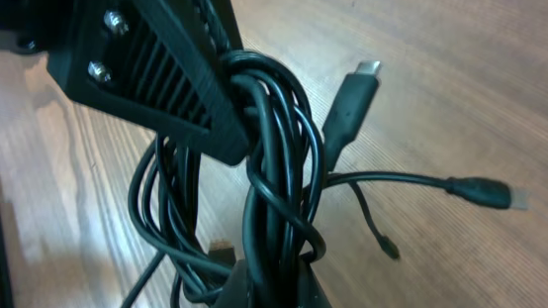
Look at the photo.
Query: How far must I push the gripper forward so the fingertips line up with the small connector at 506,200 (millimeters)? Format: JSON
Result: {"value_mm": 138}
Query: How far left or right should I steer the arm to line up with the small connector at 506,200 (millimeters)? Format: JSON Positive means left.
Result: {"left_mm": -177}
